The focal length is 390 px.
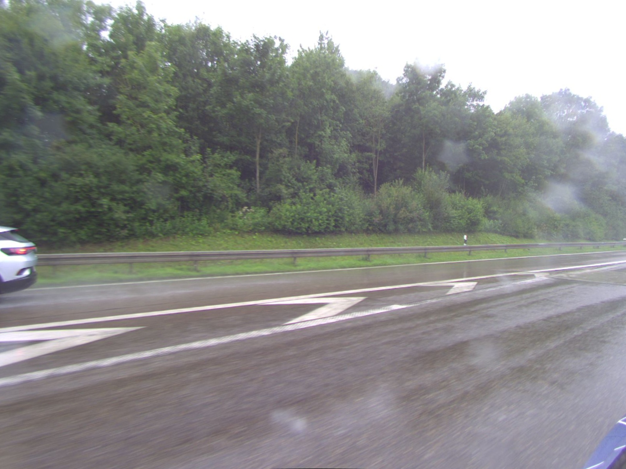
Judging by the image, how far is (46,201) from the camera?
569 inches

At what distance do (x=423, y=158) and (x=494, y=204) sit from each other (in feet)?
27.2

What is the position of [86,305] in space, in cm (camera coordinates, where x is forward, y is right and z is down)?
(767, -443, 133)

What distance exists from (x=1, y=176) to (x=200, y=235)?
24.9 feet

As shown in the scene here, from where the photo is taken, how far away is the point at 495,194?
138 feet

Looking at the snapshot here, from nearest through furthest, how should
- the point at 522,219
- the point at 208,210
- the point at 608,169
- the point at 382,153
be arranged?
the point at 208,210 → the point at 522,219 → the point at 382,153 → the point at 608,169

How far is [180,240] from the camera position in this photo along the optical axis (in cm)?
1777

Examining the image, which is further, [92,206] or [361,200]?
[361,200]

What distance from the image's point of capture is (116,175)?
1611 centimetres

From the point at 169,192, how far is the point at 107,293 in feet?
33.9

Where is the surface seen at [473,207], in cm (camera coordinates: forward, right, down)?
(3004, 1252, -202)

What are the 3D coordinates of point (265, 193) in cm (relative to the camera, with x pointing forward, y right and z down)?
(2127, -260, -215)

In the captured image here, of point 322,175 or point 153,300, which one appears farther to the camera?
point 322,175

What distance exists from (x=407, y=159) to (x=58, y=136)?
36.8 m

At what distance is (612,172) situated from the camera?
63.2 m

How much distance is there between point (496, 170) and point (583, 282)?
30.5 m

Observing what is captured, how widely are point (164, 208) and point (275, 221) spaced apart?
18.2 feet

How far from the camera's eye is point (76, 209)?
49.2 feet

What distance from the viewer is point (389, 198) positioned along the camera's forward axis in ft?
81.5

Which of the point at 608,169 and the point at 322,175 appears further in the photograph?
the point at 608,169

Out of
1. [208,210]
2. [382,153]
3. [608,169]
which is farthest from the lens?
[608,169]

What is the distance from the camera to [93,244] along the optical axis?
16.1m

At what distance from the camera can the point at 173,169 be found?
1892 centimetres
